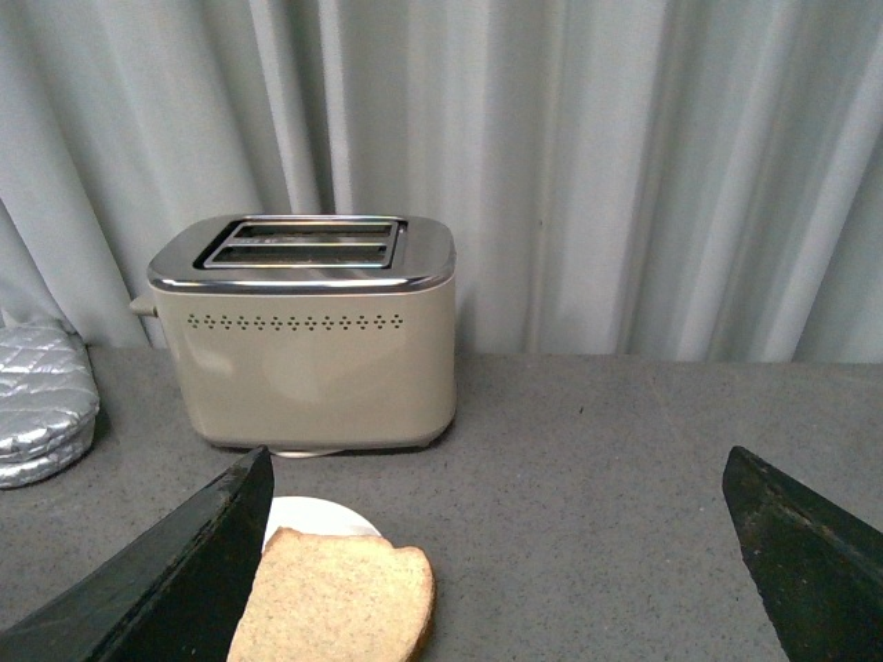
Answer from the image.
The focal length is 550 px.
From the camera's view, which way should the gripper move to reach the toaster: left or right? left
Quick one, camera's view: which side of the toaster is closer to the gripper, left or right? right
